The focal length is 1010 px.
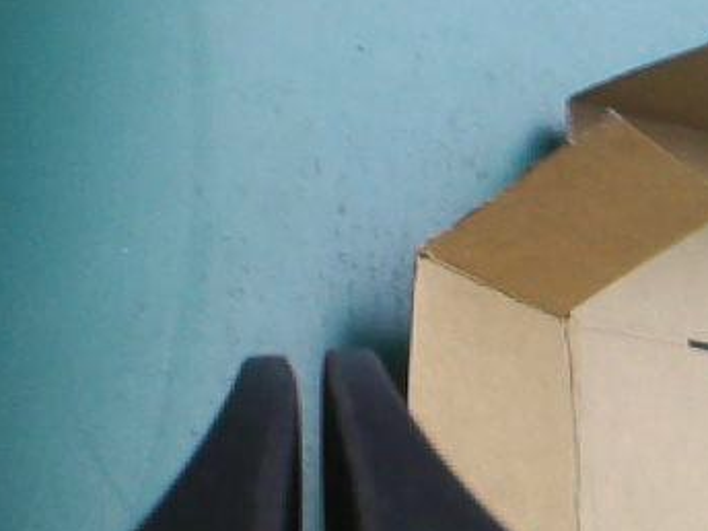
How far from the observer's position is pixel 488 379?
0.416 metres

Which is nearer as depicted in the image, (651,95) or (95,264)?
(95,264)

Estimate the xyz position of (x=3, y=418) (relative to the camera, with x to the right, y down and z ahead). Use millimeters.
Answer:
(-123, 53, 359)

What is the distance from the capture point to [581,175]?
36.5cm

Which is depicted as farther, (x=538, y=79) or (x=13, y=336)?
(x=538, y=79)

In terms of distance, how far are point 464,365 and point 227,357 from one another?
94mm

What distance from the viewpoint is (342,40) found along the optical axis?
453 millimetres

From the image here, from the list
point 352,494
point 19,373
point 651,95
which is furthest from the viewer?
point 651,95

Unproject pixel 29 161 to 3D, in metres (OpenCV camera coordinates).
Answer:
(-0.126, -0.040, 0.388)

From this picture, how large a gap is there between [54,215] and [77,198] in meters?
0.011

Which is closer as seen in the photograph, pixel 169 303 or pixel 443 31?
pixel 169 303

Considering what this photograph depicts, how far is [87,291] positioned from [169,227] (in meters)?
0.041

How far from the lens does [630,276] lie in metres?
0.466

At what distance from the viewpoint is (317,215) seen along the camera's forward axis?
0.423m

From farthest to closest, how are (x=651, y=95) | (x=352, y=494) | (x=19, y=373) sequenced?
(x=651, y=95), (x=19, y=373), (x=352, y=494)

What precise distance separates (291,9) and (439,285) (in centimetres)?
14.3

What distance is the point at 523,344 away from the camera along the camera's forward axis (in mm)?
430

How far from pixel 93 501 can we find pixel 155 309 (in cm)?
7.2

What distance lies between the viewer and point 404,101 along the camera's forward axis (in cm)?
45.4

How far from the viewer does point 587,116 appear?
0.478 m

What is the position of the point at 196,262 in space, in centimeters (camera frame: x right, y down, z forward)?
(-6.2, -0.1, 39.9)

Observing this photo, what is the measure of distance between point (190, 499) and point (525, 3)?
0.446 m

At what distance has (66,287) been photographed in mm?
379
